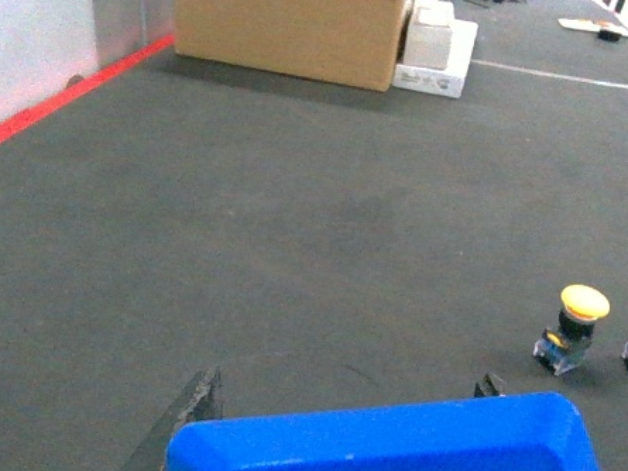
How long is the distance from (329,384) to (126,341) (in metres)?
0.185

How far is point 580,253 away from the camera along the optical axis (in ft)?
2.346

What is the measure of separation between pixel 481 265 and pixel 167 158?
45.7 cm

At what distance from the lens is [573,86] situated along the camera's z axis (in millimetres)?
1343

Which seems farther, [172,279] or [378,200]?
[378,200]

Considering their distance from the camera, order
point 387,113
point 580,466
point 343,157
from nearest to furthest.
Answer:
point 580,466, point 343,157, point 387,113

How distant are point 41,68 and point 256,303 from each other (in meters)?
0.660

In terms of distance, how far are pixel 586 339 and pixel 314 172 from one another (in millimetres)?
446

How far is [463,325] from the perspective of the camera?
0.567 m

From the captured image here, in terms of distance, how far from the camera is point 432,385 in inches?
19.37

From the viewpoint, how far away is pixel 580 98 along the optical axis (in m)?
1.272

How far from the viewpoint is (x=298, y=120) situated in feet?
3.246

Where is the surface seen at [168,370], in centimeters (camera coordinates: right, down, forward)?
(-12.4, 11.6, 47.8)

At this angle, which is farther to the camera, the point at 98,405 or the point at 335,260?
the point at 335,260

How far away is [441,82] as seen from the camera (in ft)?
3.837

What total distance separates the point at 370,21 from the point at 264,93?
240 mm

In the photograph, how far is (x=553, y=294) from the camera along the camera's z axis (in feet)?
2.066

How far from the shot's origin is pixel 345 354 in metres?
0.515

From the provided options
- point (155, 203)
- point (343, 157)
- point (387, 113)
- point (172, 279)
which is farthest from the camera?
point (387, 113)

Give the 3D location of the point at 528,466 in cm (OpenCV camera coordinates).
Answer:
(2.3, 2.5, 6.1)

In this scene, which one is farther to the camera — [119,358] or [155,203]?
[155,203]

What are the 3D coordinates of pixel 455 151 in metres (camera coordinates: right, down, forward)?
(0.230, -0.137, 0.950)

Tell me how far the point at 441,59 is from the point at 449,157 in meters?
0.329
